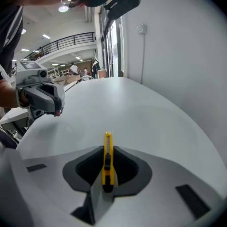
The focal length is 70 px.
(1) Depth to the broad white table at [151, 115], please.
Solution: Approximately 20.4 cm
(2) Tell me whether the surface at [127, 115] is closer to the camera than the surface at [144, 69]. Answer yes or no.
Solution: Yes
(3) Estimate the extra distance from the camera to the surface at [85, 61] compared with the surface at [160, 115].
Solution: Approximately 391.6 cm
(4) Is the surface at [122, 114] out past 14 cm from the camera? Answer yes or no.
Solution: Yes
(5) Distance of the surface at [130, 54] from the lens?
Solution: Approximately 61.8 cm
